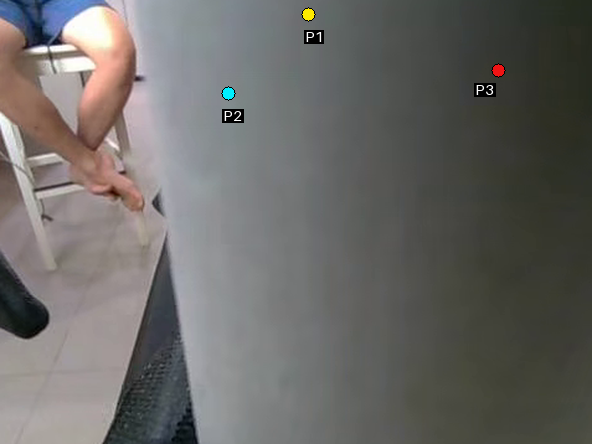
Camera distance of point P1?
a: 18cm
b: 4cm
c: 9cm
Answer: b
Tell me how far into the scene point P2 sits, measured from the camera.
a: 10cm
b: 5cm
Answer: b
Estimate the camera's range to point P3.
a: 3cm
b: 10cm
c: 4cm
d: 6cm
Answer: c
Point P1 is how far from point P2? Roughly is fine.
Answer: 1cm.
